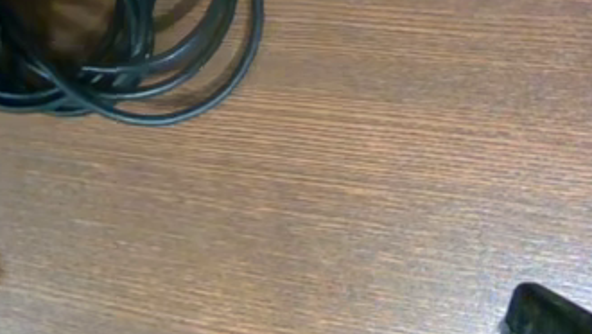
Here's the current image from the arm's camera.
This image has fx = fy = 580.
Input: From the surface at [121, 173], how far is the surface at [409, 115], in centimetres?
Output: ~14.2 cm
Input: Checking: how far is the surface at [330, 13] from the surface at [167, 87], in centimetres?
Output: ~8.6 cm
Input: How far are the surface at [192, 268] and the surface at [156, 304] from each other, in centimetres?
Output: ~2.5 cm
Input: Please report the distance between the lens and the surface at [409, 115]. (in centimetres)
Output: ~27.6 cm
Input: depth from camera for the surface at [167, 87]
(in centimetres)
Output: ~27.4 cm
